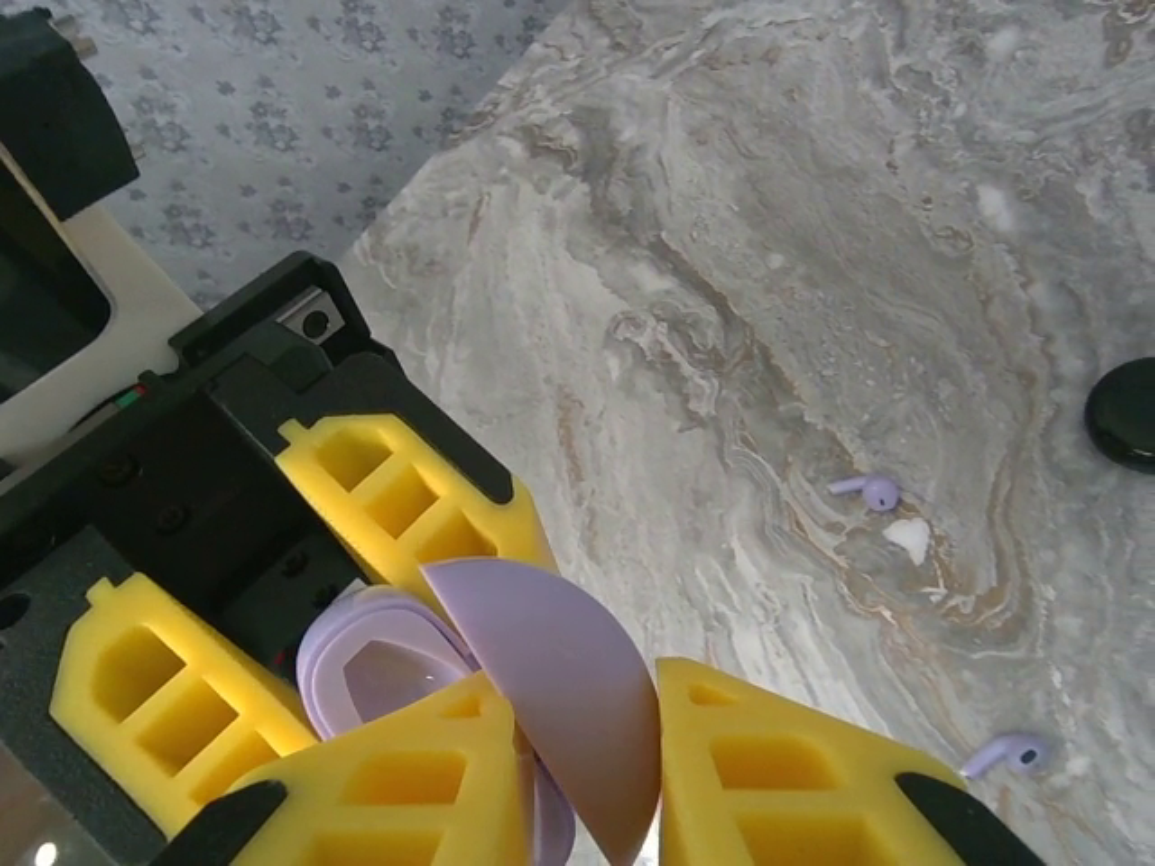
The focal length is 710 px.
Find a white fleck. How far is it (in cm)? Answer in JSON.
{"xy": [993, 199], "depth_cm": 36.4}
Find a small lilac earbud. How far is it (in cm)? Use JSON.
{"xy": [879, 491], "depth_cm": 33.0}
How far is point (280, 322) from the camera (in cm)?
14.0
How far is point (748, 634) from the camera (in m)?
0.346
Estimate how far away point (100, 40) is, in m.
0.511
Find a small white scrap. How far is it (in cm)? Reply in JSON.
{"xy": [908, 533], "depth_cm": 32.6}
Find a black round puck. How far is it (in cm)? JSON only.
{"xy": [1121, 405], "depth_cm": 28.5}
